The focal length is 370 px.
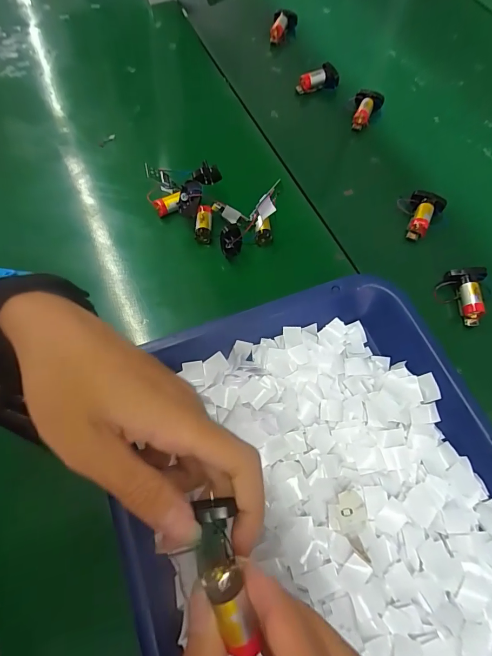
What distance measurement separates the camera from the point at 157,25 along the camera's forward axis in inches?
19.63

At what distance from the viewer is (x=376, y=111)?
43.3cm

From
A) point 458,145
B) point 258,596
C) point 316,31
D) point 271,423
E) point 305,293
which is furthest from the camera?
point 316,31

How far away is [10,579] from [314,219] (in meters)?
0.46

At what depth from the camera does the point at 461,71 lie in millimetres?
478

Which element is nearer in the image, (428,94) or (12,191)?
(12,191)

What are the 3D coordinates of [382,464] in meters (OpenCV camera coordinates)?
(0.096, 0.095, 0.259)

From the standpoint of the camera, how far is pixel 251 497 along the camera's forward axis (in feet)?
0.57

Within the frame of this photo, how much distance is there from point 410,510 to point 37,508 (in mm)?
353

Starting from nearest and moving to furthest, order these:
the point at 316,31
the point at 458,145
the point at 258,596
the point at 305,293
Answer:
the point at 258,596, the point at 305,293, the point at 458,145, the point at 316,31

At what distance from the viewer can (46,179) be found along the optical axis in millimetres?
362

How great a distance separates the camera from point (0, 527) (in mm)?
362

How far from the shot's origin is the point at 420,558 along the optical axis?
0.24m

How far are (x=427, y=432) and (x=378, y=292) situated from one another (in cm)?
11.2

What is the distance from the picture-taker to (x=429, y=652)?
21.6cm

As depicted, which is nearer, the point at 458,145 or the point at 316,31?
the point at 458,145

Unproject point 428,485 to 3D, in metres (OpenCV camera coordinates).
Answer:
(0.125, 0.107, 0.253)

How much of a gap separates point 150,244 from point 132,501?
284mm

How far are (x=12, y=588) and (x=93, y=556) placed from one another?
70 millimetres

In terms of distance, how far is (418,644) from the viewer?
0.22 meters

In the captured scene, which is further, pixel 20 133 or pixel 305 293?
pixel 20 133

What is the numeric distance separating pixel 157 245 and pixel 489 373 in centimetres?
39.8

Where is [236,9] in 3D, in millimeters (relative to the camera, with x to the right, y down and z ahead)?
(-15, -525, 600)
